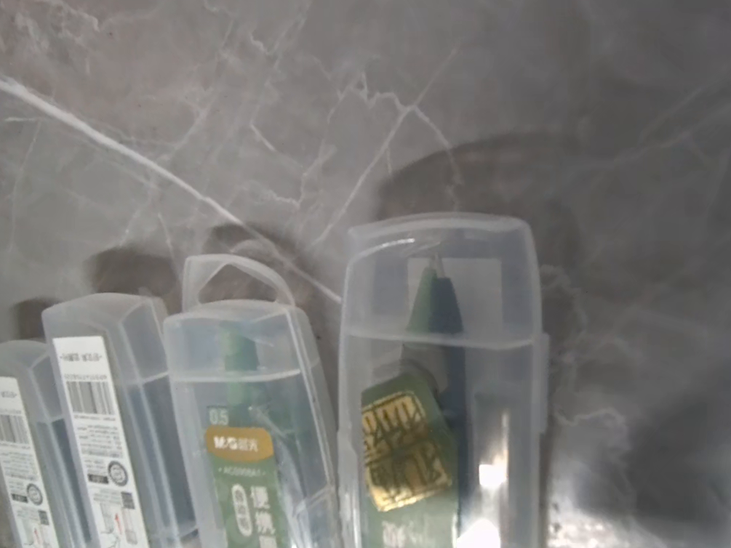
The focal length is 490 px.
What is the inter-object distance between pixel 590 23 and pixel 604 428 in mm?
75

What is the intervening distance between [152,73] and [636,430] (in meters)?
0.15

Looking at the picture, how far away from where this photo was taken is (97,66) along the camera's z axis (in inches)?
6.03

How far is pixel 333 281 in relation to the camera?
12.6cm

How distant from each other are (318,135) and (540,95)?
0.05m

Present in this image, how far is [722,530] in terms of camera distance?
91 millimetres

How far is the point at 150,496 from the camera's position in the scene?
0.474ft

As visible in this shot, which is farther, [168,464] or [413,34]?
[168,464]

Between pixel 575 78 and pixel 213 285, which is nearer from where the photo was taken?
pixel 575 78

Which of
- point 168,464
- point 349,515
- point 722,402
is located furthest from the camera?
point 168,464

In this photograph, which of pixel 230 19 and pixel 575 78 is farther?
pixel 230 19

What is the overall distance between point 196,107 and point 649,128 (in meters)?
0.11

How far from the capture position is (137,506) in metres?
0.15

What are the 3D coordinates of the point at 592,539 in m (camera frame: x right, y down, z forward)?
(0.052, 0.056, 0.103)

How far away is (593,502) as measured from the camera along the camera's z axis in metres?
0.10

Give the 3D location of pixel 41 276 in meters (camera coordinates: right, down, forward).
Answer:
(-0.114, 0.002, 0.181)

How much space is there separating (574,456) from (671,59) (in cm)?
7.6

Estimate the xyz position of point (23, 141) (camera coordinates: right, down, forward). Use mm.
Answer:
(-113, -40, 174)

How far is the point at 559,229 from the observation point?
0.10 metres

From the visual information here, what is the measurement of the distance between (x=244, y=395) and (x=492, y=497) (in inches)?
2.58

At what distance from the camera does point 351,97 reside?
0.386ft

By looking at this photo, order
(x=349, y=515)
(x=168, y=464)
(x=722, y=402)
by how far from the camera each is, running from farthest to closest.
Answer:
(x=168, y=464) → (x=349, y=515) → (x=722, y=402)

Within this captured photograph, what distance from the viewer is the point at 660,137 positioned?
9.0cm
